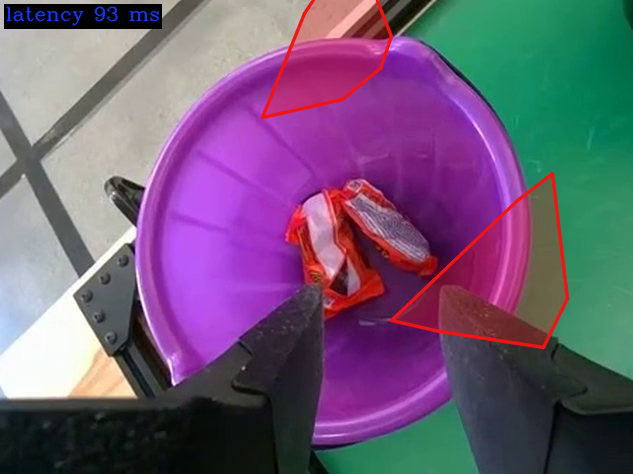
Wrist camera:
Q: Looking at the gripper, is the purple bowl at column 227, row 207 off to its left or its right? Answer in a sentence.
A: Pretty sure it's left.
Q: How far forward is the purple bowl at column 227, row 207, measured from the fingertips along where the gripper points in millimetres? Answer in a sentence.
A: I'd say 139 mm.
